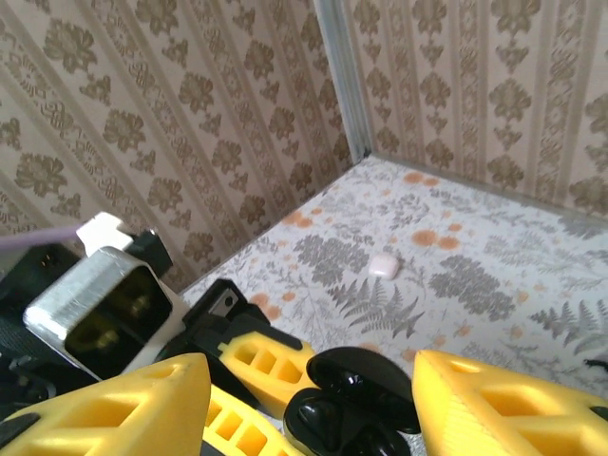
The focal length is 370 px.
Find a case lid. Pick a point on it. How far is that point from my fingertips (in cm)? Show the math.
Where the fingertips would meet: at (311, 369), depth ≈ 9.3 cm
Case lid: at (357, 374), depth ≈ 13.2 cm
Ahead = object depth - fingertip depth = 13.2 - 9.3 = 3.9 cm
Right of the fingertips ≈ 1.7 cm
Down from the fingertips ≈ 1.7 cm
Distance = √(ahead² + right² + down²) = √(3.9² + 1.7² + 1.7²) = 4.6 cm
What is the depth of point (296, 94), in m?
0.789
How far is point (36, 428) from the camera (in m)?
0.059
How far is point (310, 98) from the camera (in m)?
0.813
